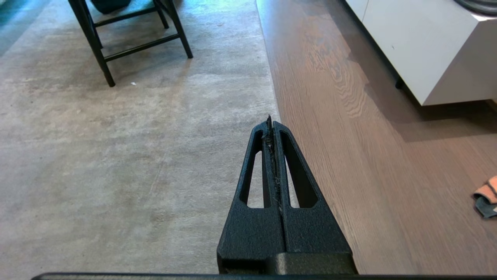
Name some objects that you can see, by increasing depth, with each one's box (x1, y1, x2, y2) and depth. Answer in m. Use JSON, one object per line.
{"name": "white cabinet", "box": [347, 0, 497, 105], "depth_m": 0.737}
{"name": "orange and black cloth", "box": [473, 176, 497, 219], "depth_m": 0.747}

